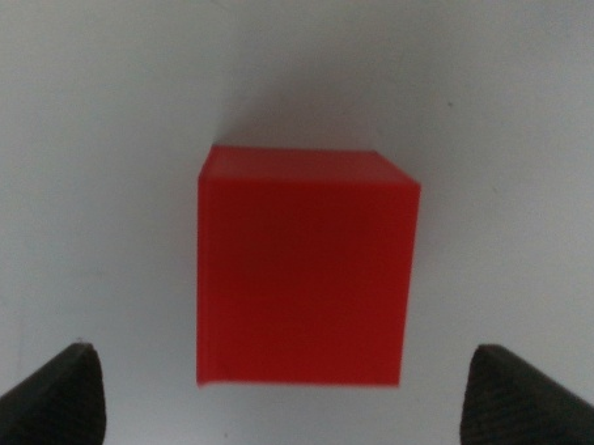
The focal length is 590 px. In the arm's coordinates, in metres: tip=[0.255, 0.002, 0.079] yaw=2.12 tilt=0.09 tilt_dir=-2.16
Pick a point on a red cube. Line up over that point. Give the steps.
Red cube: at (305, 267)
Going straight down, the gripper lands at: (283, 337)
Gap right in the image ~ 0.005 m
Gap up in the image ~ 0.018 m
Image right, in the arm's axes = (cos(yaw), sin(yaw)) = (cos(2.12), sin(2.12)) = (-0.522, 0.853)
Image up, in the arm's axes = (-sin(yaw), cos(yaw)) = (-0.853, -0.522)
Move = gap right * image right + gap up * image up = 0.005 * (-0.522, 0.853) + 0.018 * (-0.853, -0.522) = (-0.018, -0.005) m
Target = tip + move = (0.255, 0.002) + (-0.018, -0.005) = (0.237, -0.003) m
Length of the move = sqrt((-0.018)**2 + (-0.005)**2) = 0.019 m
Lined up before moving (within 0.02 m)? 0.019 < 0.02, so yes
